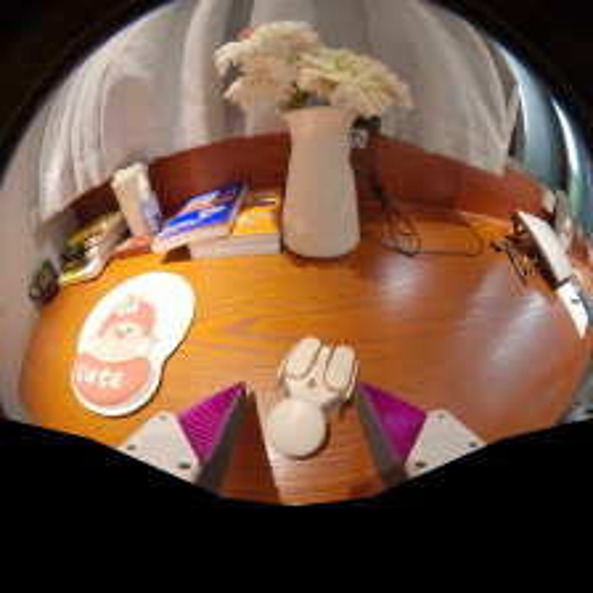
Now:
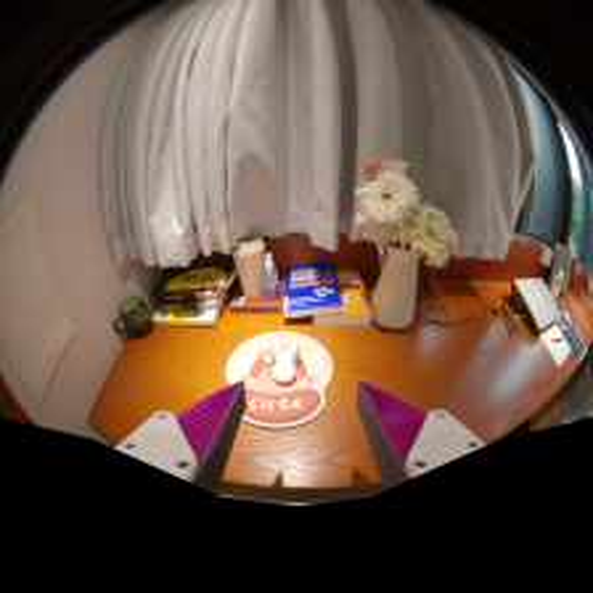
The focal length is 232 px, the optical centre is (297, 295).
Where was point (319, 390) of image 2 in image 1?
[156, 357]
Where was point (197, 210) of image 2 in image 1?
[73, 149]
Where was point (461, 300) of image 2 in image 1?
[445, 228]
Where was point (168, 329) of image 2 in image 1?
[66, 289]
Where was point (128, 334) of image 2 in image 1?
[42, 301]
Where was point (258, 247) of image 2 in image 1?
[133, 171]
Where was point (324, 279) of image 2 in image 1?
[221, 198]
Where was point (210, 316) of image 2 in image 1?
[93, 266]
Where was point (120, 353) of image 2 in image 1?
[36, 322]
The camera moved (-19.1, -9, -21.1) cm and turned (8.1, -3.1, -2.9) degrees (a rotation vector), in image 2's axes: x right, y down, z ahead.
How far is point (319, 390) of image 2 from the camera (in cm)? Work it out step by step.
Match in image 1: (156, 357)
Lens distortion: too large to triangulate
Depth by eye ≈ 42.3 cm
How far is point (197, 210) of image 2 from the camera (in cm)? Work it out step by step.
Match in image 1: (73, 149)
Lens distortion: too large to triangulate
Depth by eye ≈ 45.1 cm
